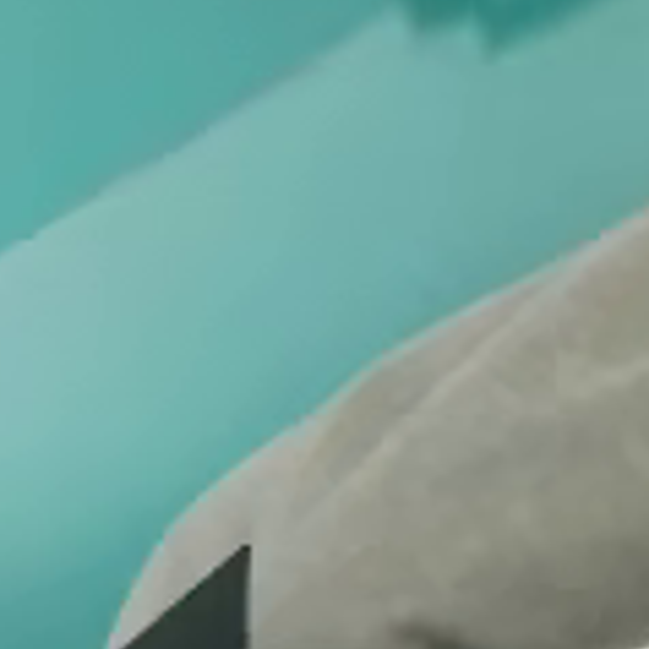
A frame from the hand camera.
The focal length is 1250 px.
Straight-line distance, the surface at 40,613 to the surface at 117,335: 129 millimeters.
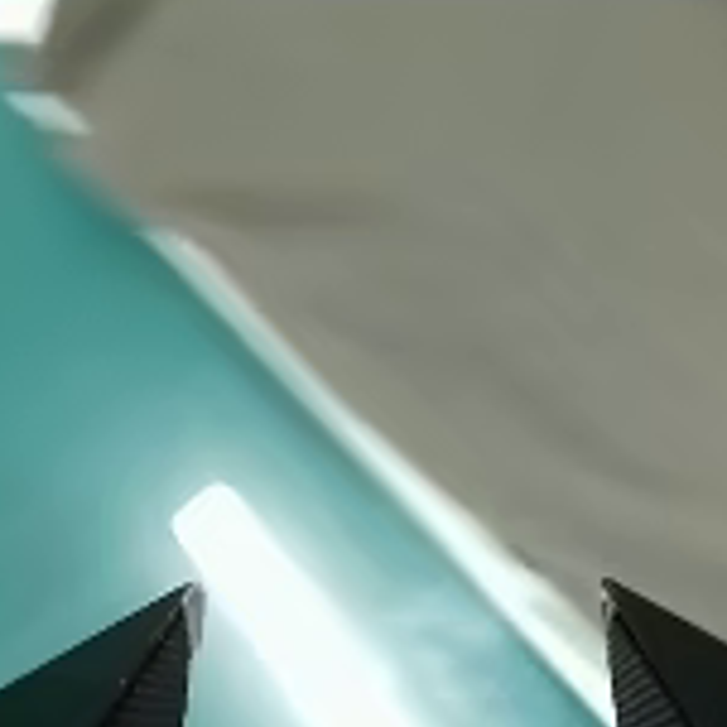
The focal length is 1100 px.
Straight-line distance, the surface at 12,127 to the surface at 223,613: 218 millimeters.
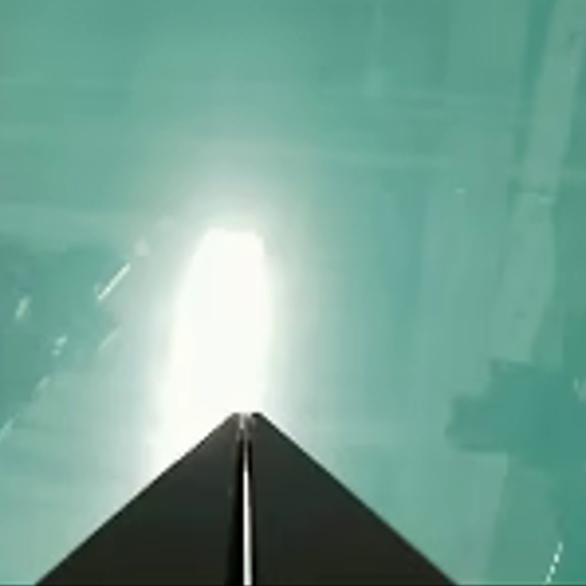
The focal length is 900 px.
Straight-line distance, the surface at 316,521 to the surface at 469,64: 304 millimeters.
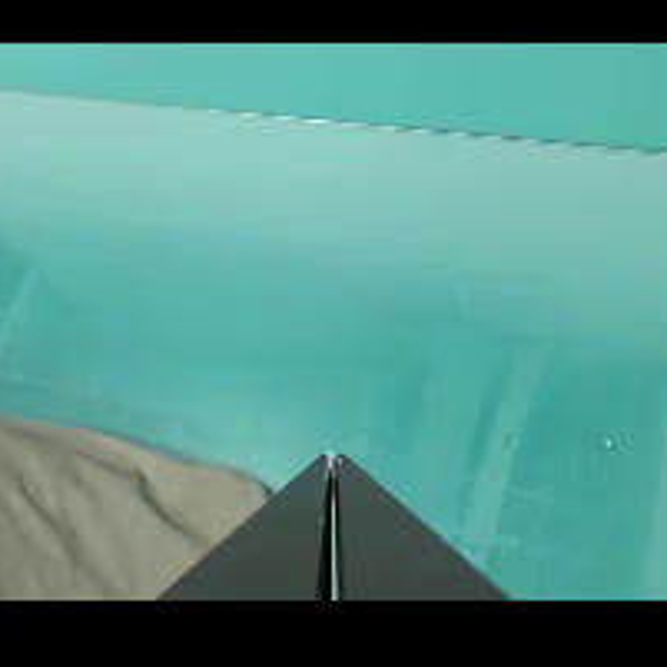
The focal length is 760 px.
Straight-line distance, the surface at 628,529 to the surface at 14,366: 514 millimeters.
